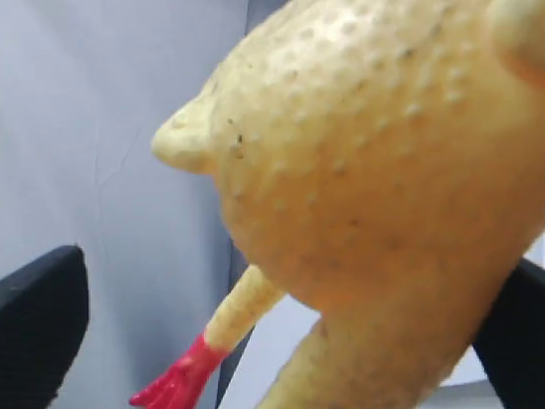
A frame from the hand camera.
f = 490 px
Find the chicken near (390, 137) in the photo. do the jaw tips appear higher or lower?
Lower.
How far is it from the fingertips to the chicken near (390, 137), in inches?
~2.4 inches.
